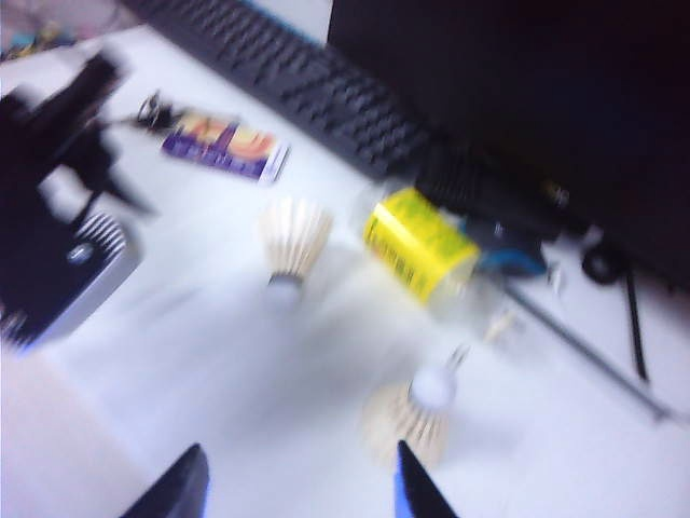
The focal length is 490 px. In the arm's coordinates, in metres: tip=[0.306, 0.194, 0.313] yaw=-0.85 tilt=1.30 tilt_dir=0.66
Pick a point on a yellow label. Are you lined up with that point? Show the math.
Yellow label: pixel (408, 234)
Where the gripper would land, going straight down: below the picture
Offset right in the picture ~ 0.088 m
Offset up in the picture ~ 0.245 m
Picture right, in the arm's axes = (cos(yaw), sin(yaw)) = (cos(-0.85), sin(-0.85)) = (0.660, -0.751)
Picture up, in the arm's axes = (-sin(yaw), cos(yaw)) = (0.751, 0.660)
Move = offset right * picture right + offset up * picture up = 0.088 * (0.660, -0.751) + 0.245 * (0.751, 0.660) = (0.242, 0.096) m
Goal = tip + move = (0.306, 0.194) + (0.242, 0.096) = (0.548, 0.290) m
Length of the move = sqrt(0.242**2 + 0.096**2) = 0.260 m
Lined up (within 0.02 m)? 0.260 >= 0.02, so no
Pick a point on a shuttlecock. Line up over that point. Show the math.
Shuttlecock: pixel (293, 226)
Where the gripper would land, going straight down: below the picture
Offset right in the picture ~ -0.004 m
Offset up in the picture ~ 0.243 m
Picture right, in the arm's axes = (cos(yaw), sin(yaw)) = (cos(-0.85), sin(-0.85)) = (0.660, -0.751)
Picture up, in the arm's axes = (-sin(yaw), cos(yaw)) = (0.751, 0.660)
Move = offset right * picture right + offset up * picture up = -0.004 * (0.660, -0.751) + 0.243 * (0.751, 0.660) = (0.180, 0.163) m
Goal = tip + move = (0.306, 0.194) + (0.180, 0.163) = (0.486, 0.357) m
Length of the move = sqrt(0.180**2 + 0.163**2) = 0.243 m
Lined up before moving (within 0.02 m)? 0.243 >= 0.02, so no
